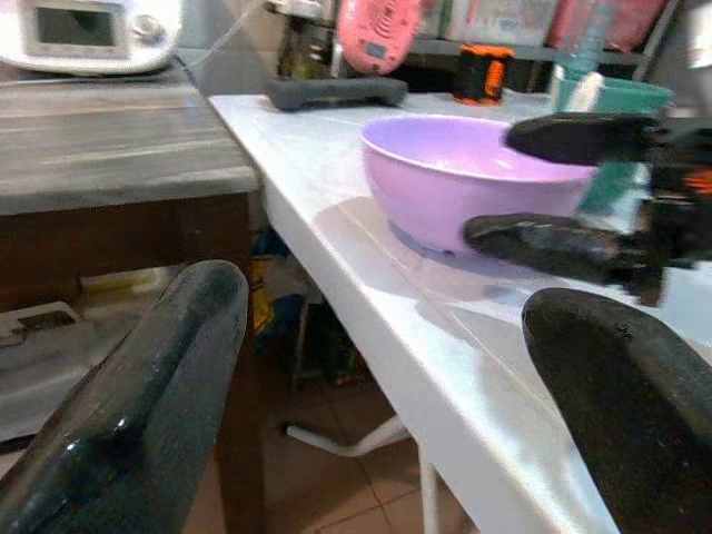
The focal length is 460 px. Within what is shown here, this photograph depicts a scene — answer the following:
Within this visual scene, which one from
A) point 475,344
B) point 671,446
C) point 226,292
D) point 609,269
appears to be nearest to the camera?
point 671,446

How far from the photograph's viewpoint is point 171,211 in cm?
37.3

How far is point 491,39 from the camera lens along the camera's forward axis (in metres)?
0.808

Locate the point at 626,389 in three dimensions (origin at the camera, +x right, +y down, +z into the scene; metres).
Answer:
(0.042, 0.020, 0.070)

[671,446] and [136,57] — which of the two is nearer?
[671,446]

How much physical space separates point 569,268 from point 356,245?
5.34 inches

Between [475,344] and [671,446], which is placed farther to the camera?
[475,344]

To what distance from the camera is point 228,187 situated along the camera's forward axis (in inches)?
14.80

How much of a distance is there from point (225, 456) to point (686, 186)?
59.0cm

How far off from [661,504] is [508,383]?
0.134 m

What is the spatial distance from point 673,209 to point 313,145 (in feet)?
1.210

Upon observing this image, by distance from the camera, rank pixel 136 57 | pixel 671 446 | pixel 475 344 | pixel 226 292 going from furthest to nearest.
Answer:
1. pixel 136 57
2. pixel 475 344
3. pixel 226 292
4. pixel 671 446

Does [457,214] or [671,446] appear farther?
[457,214]

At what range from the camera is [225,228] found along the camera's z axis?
0.404 meters

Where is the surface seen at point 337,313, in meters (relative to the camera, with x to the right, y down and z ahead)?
(-0.013, 0.030, 0.282)

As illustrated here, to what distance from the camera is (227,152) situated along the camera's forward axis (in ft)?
1.371

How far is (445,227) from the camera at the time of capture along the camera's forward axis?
9.65 inches

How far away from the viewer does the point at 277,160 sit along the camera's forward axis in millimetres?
427

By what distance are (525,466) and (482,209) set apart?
0.389ft

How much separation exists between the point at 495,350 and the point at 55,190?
32.4 centimetres

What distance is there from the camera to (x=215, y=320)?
0.080m

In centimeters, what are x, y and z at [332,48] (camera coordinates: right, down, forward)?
(-4.1, -33.4, 69.1)

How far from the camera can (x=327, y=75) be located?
72.8 centimetres
